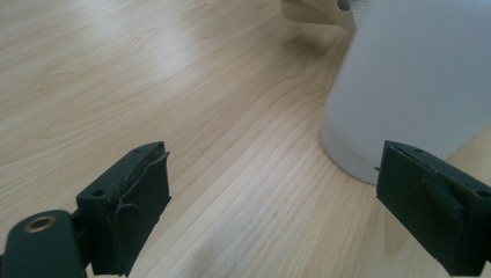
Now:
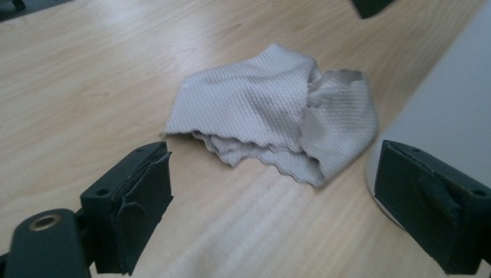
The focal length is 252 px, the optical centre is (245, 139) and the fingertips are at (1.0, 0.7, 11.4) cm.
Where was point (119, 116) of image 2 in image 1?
[86, 92]
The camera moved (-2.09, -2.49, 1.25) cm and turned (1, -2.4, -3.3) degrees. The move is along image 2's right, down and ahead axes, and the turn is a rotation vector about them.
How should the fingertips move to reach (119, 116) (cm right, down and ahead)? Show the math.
In image 1: (86, 92)
Lens distortion: small
Corrected for the turn = (86, 92) rotated by (-1, 2.4, 3.3) degrees = (104, 89)
Disparity in y = 89 - 116 = -27 px
Pixels from centre = 89 - 139 = -50 px
Depth = (focal length * move down - pixels from centre * move ahead) / disparity = (252 * (-2.49) - (-50) * 1.25) / (-27) = (-627.48 - (-62.5)) / (-27) = -564.98 / (-27) = 20.9 cm
Right of the camera = (x - centre x) * depth / focal length = (119 - 245) * 20.9 / 252 = -10.4 cm
Down from the camera = (y - centre y) * depth / focal length = (116 - 139) * 20.9 / 252 = -1.9 cm
From the fingertips = (right, down, depth) - fingertips = (-10.4, -1.9, 20.9) - (1.0, 0.7, 11.4) = (-11.4, -2.6, 9.5) cm
Between the fingers? no
